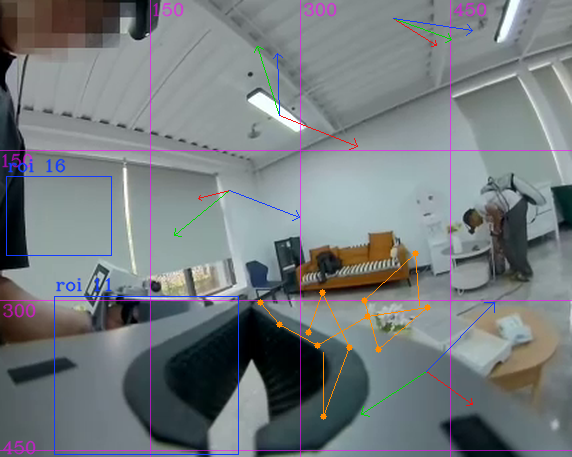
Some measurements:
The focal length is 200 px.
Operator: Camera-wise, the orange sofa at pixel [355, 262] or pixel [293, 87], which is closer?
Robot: The nearer one is pixel [293, 87].
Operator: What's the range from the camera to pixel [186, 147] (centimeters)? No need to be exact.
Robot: I'd say 289 centimetres.
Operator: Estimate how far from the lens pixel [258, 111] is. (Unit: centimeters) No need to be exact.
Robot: I'd say 264 centimetres.
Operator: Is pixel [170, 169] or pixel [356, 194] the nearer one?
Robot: Pixel [170, 169], it seems.
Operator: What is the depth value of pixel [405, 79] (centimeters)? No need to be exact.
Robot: Approximately 251 centimetres.
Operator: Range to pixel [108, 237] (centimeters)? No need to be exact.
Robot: Somewhere near 197 centimetres.
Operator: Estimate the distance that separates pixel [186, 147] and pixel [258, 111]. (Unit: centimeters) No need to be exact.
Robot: Just about 135 centimetres.
